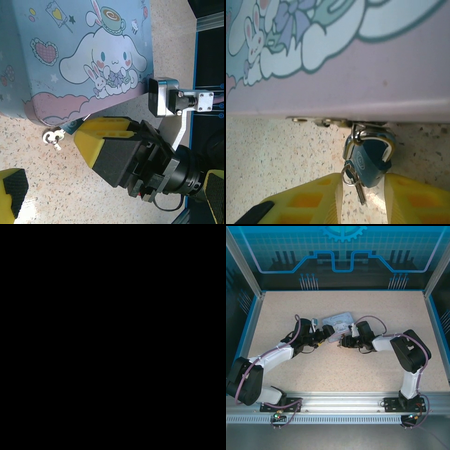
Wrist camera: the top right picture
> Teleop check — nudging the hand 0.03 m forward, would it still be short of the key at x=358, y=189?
no
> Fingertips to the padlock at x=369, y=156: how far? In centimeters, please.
2.0
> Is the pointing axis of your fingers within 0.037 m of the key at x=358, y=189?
yes
